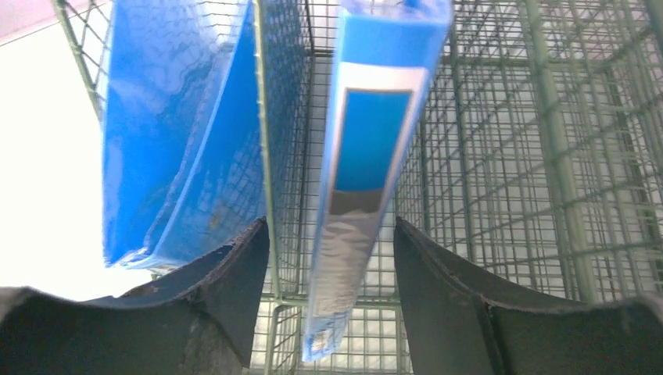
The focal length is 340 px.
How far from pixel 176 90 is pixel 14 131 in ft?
0.800

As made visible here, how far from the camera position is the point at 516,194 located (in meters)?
0.302

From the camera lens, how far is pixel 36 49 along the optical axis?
34.8 centimetres

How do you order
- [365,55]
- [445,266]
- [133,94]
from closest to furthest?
1. [365,55]
2. [445,266]
3. [133,94]

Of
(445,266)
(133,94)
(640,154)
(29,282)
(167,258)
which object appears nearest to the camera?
(445,266)

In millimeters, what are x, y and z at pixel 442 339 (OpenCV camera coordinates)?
(27, 37, 82)

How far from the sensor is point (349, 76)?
67 millimetres

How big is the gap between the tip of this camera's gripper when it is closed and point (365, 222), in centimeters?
5.5

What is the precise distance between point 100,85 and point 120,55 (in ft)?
0.068

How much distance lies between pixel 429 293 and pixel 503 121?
0.944 ft

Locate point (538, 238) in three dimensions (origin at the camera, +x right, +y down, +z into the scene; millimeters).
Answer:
(177, 44, 291)

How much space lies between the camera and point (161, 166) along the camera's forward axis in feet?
0.549

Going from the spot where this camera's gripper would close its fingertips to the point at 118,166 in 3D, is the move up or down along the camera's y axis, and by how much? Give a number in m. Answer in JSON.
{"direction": "up", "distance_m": 0.025}

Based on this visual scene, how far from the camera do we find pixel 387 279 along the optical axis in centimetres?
27.9

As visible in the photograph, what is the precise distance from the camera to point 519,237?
290mm

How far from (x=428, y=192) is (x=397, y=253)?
17.8 centimetres

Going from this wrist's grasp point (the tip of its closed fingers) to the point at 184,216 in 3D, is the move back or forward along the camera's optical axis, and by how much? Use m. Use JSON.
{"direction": "back", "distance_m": 0.018}

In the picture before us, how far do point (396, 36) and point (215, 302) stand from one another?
0.070m

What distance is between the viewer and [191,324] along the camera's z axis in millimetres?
66

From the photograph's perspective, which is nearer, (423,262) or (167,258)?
(423,262)

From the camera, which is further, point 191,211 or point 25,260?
point 25,260

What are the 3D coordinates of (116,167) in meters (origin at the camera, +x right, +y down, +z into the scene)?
(-0.088, -0.008, 0.136)

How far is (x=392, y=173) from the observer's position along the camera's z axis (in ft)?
0.275

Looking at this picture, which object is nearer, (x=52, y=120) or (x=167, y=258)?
(x=167, y=258)

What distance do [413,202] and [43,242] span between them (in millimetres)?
322

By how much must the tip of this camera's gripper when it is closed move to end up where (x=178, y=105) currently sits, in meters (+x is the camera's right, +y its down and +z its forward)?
(-0.090, -0.065, 0.048)

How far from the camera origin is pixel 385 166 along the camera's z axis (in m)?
0.082
